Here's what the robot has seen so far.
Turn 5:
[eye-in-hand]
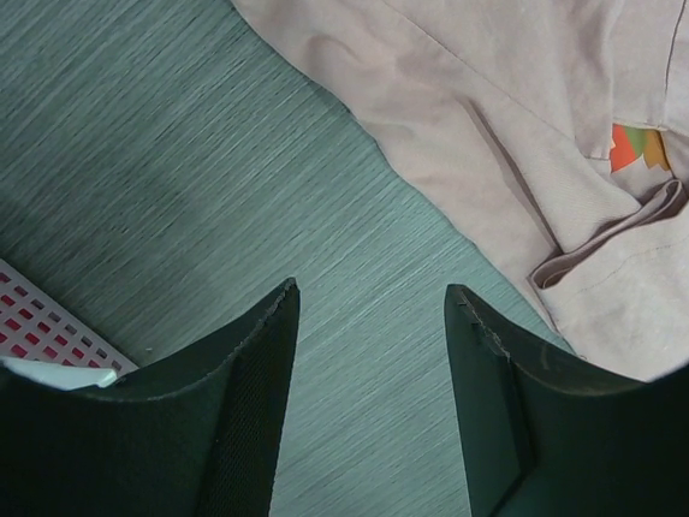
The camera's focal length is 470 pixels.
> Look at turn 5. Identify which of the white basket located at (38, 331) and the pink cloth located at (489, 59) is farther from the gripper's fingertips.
The white basket.
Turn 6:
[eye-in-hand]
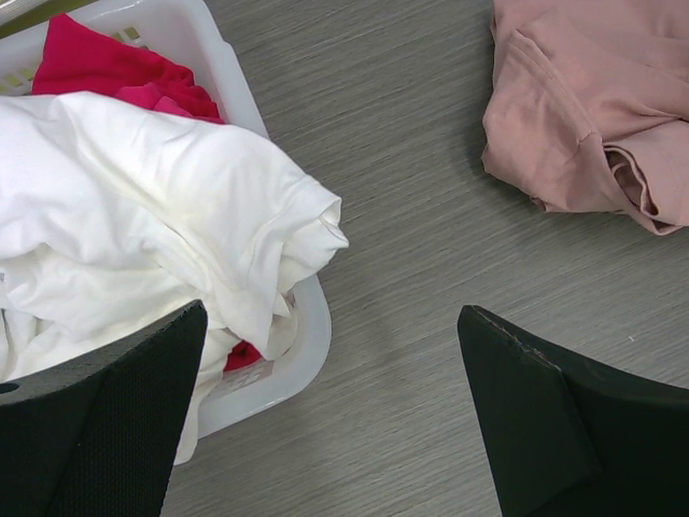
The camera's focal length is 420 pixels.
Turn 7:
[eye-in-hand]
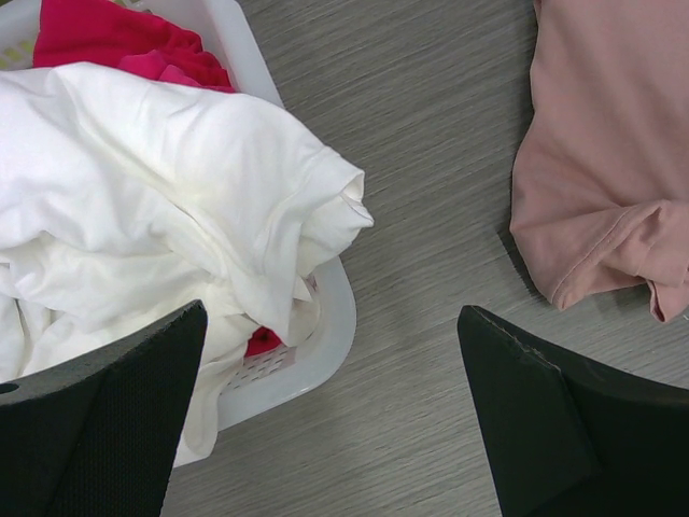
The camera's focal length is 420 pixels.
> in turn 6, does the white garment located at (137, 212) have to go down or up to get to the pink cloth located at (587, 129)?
Up.
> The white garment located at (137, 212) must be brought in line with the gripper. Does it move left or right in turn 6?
Right.
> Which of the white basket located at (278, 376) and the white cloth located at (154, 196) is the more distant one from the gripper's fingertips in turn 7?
The white cloth.
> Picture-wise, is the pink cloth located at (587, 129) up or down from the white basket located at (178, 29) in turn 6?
Down.
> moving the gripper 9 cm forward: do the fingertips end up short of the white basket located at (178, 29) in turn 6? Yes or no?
Yes.
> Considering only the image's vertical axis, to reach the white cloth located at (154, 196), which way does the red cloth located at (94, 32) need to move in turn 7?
Down.
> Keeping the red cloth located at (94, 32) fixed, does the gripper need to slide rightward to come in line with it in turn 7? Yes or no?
No.
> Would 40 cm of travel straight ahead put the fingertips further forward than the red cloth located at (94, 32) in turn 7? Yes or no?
Yes.
